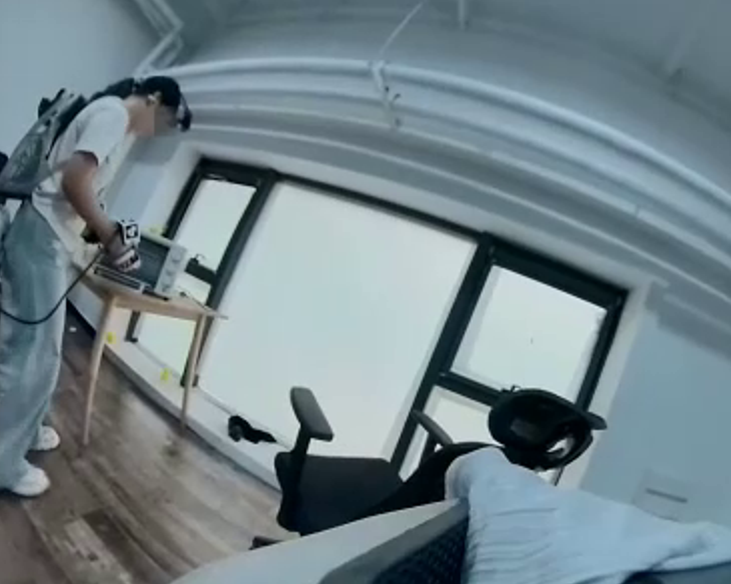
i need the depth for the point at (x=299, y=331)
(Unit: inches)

78.2 inches.

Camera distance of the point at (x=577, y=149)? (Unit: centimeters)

102.0 centimeters.

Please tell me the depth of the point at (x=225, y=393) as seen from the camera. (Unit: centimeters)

210.0 centimeters.

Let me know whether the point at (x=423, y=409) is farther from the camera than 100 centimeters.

Yes.

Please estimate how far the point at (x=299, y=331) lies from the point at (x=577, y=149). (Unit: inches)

71.0 inches.

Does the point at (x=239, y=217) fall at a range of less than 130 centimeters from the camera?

No.

